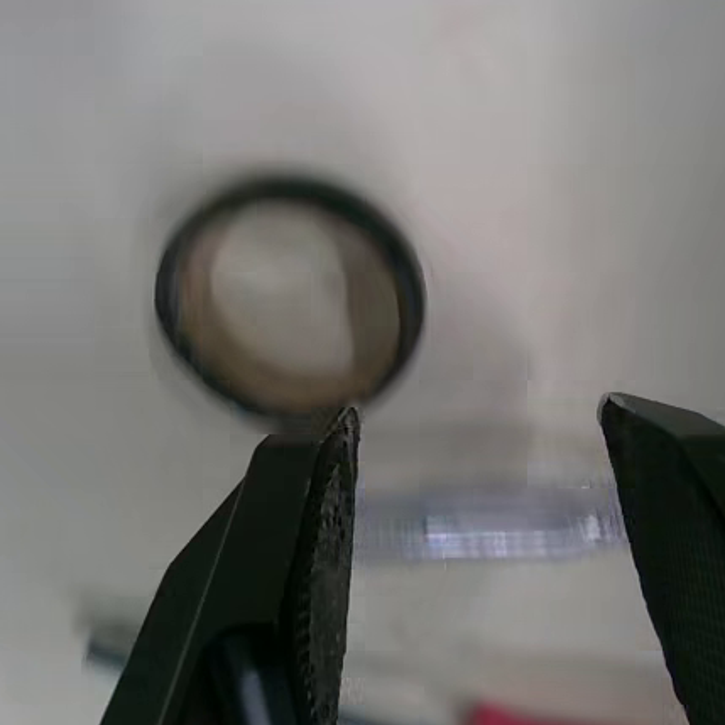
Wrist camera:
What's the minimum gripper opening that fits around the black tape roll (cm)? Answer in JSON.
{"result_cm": 3.9}
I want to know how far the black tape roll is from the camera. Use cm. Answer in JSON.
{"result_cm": 10.1}
